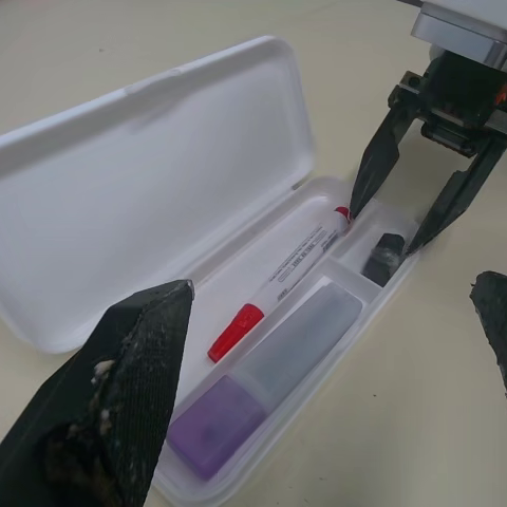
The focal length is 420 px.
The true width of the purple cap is 3.8 cm.
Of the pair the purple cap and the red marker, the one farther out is the red marker.
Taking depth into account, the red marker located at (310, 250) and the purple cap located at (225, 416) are 10.9 cm apart.
